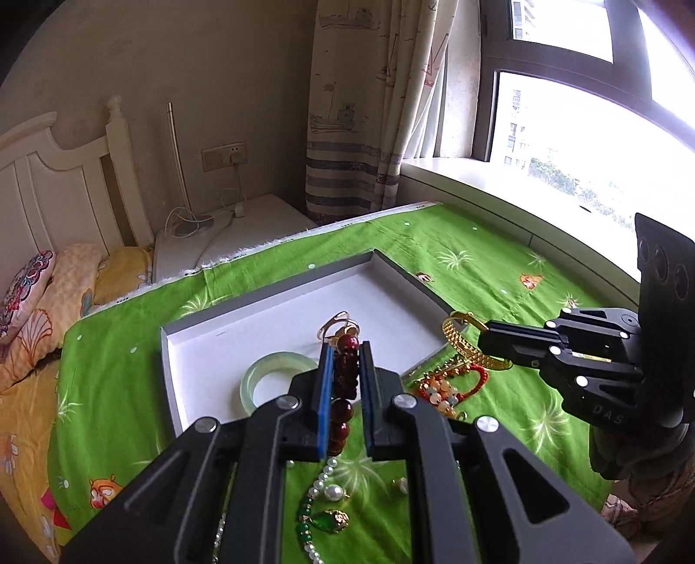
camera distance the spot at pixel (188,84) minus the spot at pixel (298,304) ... 284 mm
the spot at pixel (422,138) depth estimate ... 678 mm
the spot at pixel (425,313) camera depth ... 300 mm
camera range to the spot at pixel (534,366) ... 117 mm
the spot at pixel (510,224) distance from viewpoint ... 473 mm
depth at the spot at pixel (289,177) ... 1050 mm
